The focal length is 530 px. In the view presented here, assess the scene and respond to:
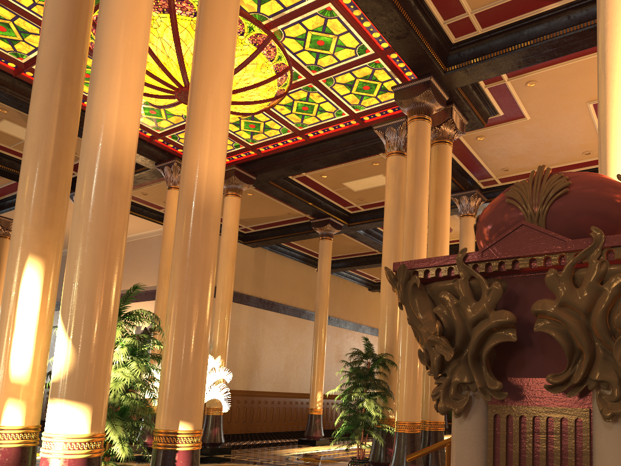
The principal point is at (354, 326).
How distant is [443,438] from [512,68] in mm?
5414

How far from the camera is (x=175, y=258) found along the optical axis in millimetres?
4160

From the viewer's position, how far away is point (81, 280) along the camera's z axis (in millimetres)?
3383

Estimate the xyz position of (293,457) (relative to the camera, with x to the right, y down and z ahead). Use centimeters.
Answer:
(-114, 260, 1055)

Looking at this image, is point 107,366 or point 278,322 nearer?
point 107,366

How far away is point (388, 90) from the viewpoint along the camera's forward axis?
8.57 meters

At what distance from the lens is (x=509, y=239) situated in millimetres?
792

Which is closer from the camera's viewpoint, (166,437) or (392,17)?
(166,437)

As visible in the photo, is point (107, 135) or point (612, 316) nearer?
point (612, 316)

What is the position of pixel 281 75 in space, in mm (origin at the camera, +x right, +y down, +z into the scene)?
(-1108, -3768, 7906)

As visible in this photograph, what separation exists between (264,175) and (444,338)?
11238 mm

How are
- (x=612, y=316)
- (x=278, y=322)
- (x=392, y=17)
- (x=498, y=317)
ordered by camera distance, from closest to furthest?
(x=612, y=316) < (x=498, y=317) < (x=392, y=17) < (x=278, y=322)

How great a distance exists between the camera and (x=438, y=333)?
0.82 meters

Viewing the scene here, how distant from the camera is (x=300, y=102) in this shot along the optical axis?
9.03 m

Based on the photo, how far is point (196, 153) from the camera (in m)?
4.24

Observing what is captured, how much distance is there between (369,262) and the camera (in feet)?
60.9

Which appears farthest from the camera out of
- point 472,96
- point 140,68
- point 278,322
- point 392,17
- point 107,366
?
point 278,322

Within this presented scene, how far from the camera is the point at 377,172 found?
11.7 meters

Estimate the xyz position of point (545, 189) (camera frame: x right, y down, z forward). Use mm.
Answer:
(315, -226, 866)

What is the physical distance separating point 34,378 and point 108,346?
854mm

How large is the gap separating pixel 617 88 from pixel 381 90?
6.68m

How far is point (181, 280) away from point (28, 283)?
41.9 inches

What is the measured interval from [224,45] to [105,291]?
2.39 meters
